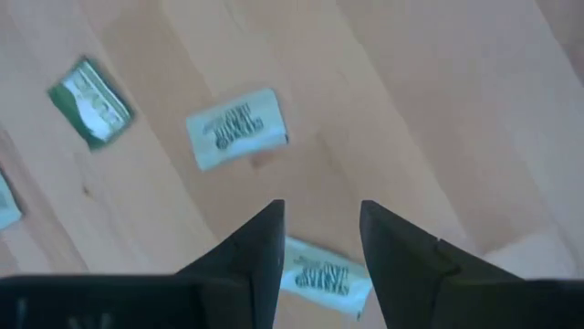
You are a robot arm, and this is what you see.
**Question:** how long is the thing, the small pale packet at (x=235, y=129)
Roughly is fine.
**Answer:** 0.06 meters

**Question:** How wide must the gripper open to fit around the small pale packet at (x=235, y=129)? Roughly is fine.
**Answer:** 0.03 meters

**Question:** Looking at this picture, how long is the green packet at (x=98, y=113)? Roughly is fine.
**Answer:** 0.05 meters

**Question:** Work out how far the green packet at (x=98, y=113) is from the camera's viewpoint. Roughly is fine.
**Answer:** 0.19 meters

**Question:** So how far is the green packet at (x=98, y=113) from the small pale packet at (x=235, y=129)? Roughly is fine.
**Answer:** 0.10 meters

